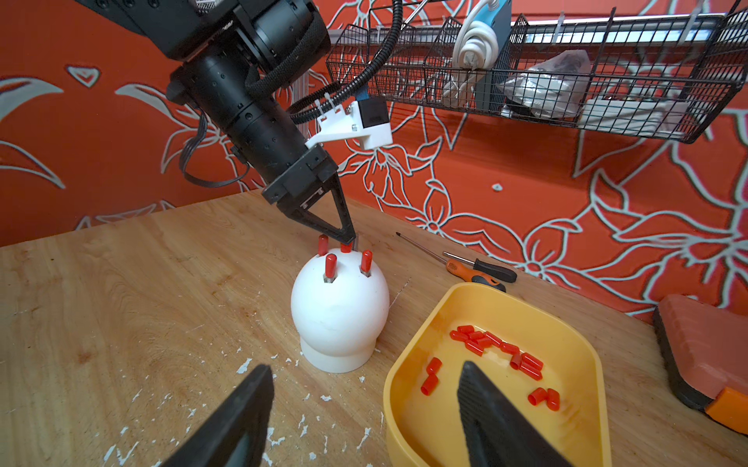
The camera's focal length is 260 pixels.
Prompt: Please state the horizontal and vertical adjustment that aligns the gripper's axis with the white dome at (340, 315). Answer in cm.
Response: Left: 2.9 centimetres, down: 11.1 centimetres

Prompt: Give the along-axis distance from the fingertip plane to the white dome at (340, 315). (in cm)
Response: 14.3 centimetres

